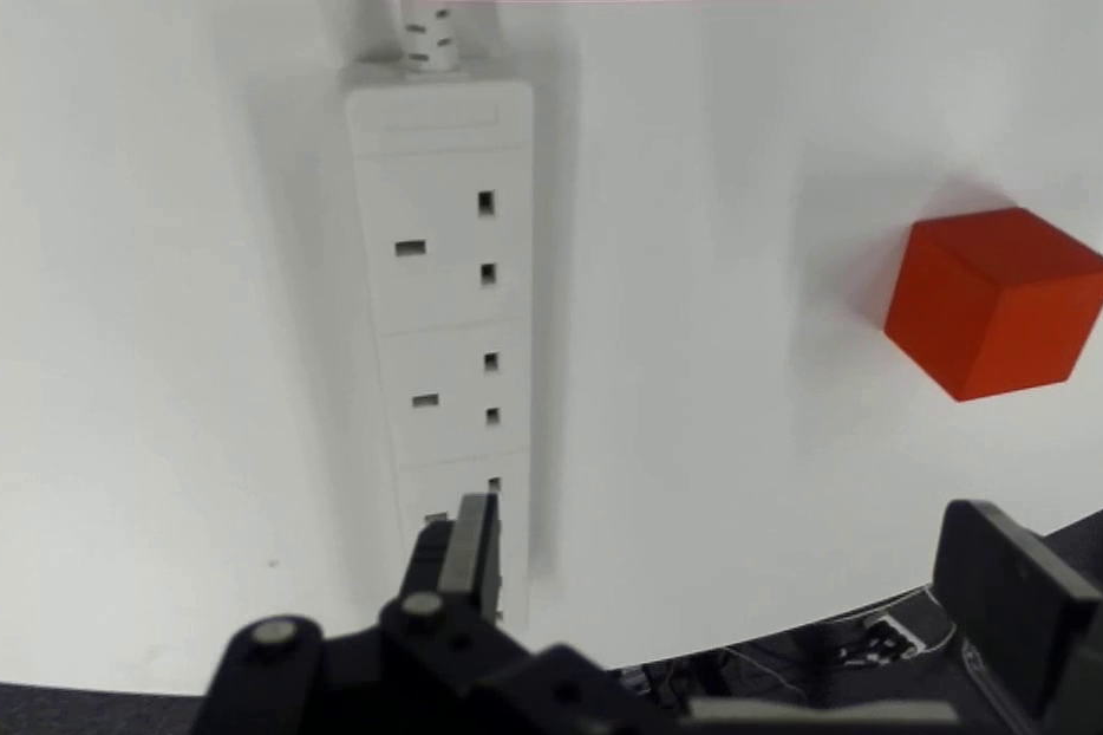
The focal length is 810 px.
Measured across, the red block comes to 3.0 inches.
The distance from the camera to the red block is 10.7 inches.
